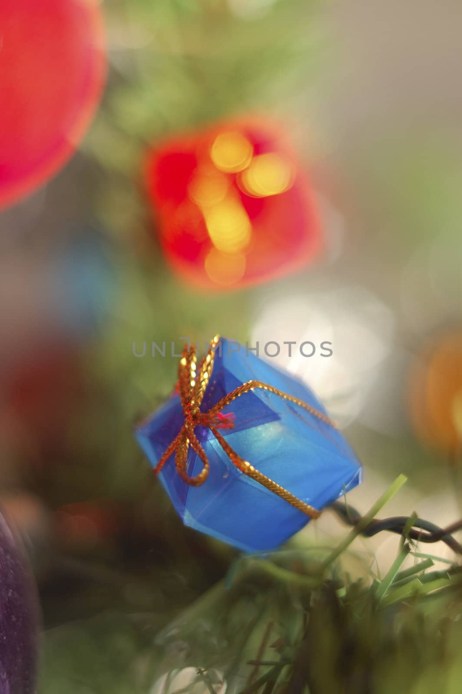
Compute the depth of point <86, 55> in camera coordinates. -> ~0.103 m.
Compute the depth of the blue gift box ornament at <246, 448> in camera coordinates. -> ~0.077 m.
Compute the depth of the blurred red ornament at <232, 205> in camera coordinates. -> ~0.124 m.
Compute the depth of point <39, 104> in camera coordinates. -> ~0.101 m.
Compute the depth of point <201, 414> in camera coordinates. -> ~0.077 m.
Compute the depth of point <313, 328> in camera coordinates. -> ~0.138 m.
